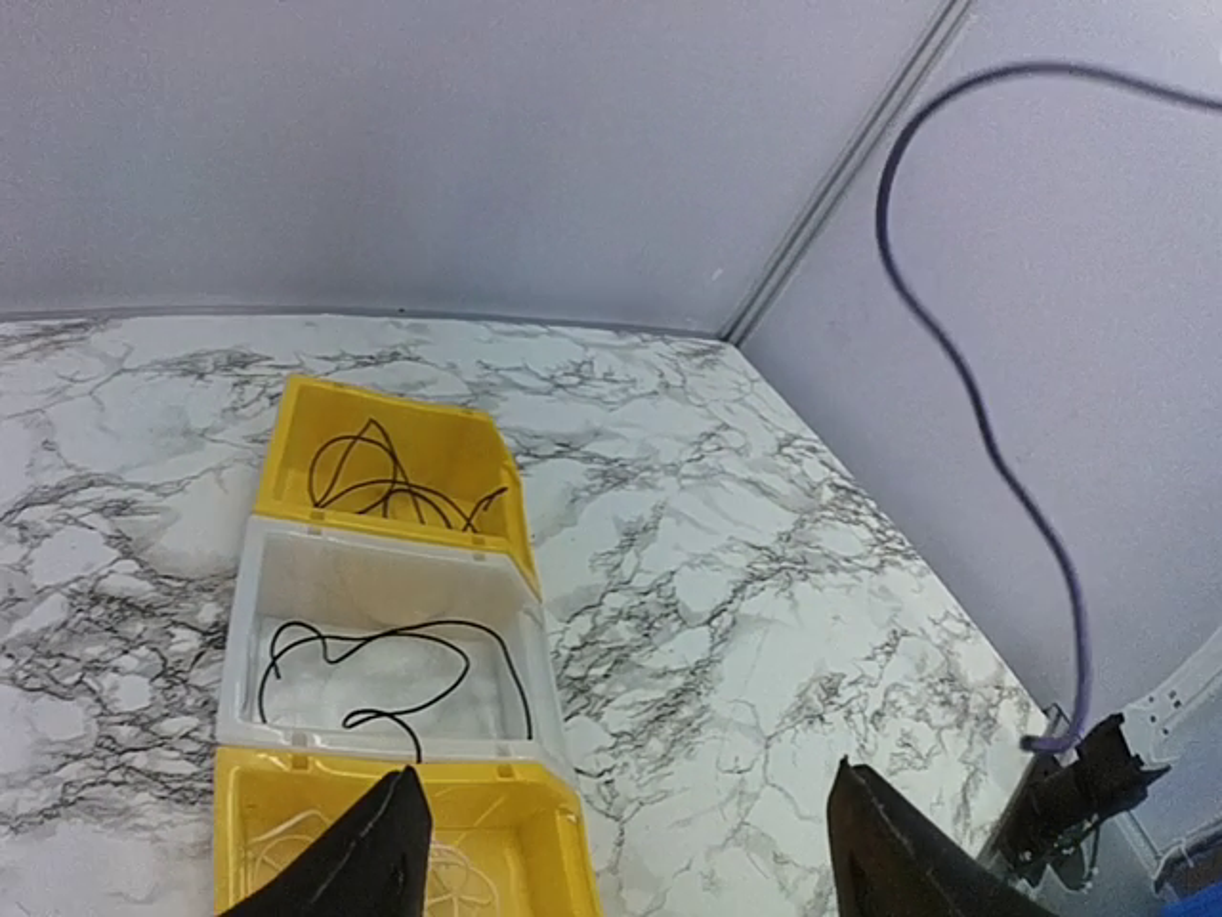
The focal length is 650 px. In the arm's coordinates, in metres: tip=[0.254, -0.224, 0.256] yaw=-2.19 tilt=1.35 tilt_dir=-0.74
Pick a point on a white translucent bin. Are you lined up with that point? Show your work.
White translucent bin: pixel (354, 583)
Spot straight below the gripper: below the image
Offset right in the image ≈ -0.060 m
Offset up in the image ≈ 0.174 m
Image right, in the arm's axes = (cos(yaw), sin(yaw)) = (cos(-2.19), sin(-2.19)) = (-0.580, -0.814)
Image up, in the arm's axes = (-sin(yaw), cos(yaw)) = (0.814, -0.580)
Move = offset right × image right + offset up × image up = -0.060 × (-0.580, -0.814) + 0.174 × (0.814, -0.580) = (0.176, -0.052) m
Target = tip + move = (0.254, -0.224) + (0.176, -0.052) = (0.430, -0.276) m
Distance to move = √(0.176² + (-0.052)²) = 0.184 m
Lined up (within 0.02 m)? 0.184 ≥ 0.02, so no
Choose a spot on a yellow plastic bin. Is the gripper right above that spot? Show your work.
Yellow plastic bin: pixel (333, 478)
Spot straight below the gripper: below the image
Offset right in the image ≈ -0.099 m
Offset up in the image ≈ 0.261 m
Image right, in the arm's axes = (cos(yaw), sin(yaw)) = (cos(-2.19), sin(-2.19)) = (-0.580, -0.814)
Image up, in the arm's axes = (-sin(yaw), cos(yaw)) = (0.814, -0.580)
Move = offset right × image right + offset up × image up = -0.099 × (-0.580, -0.814) + 0.261 × (0.814, -0.580) = (0.270, -0.071) m
Target = tip + move = (0.254, -0.224) + (0.270, -0.071) = (0.524, -0.295) m
Distance to move = √(0.270² + (-0.071)²) = 0.279 m
Lined up (within 0.02 m)? 0.279 ≥ 0.02, so no
